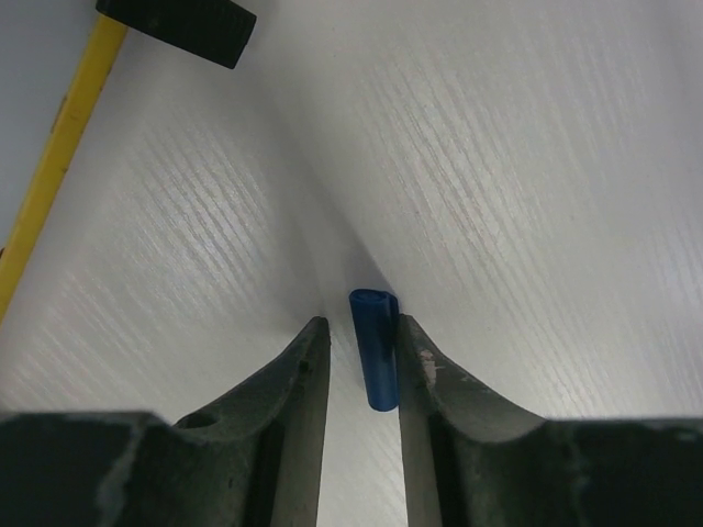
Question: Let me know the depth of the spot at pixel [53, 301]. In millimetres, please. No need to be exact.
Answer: 141

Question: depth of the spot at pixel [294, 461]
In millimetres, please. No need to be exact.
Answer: 73

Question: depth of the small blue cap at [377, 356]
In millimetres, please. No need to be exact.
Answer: 149

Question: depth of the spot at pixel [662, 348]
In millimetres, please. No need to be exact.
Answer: 163

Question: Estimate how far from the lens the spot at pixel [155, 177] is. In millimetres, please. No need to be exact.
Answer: 129

